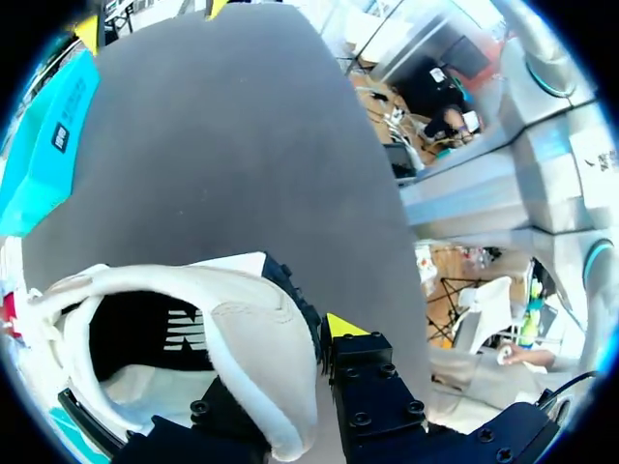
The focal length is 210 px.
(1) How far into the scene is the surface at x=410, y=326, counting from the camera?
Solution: about 36.1 cm
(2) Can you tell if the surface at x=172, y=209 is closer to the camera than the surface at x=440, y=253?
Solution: yes
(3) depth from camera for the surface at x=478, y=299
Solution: about 98.0 cm
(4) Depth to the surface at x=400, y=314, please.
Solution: about 35.5 cm
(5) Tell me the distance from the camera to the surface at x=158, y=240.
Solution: about 24.2 cm
